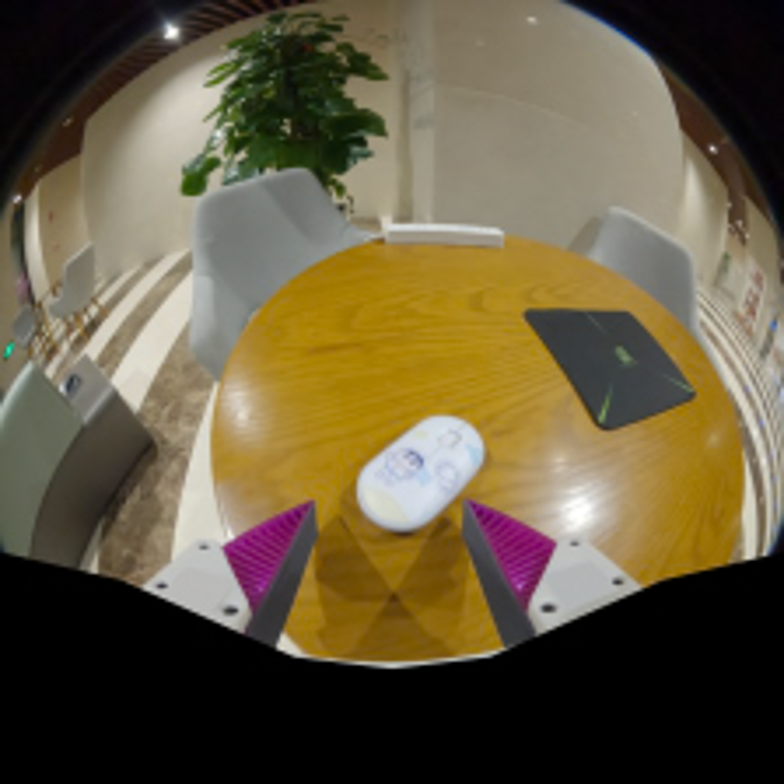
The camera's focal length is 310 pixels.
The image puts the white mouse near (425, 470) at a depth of 0.199 metres.
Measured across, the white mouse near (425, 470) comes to 0.056 metres.
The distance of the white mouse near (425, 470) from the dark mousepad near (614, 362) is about 0.291 metres.
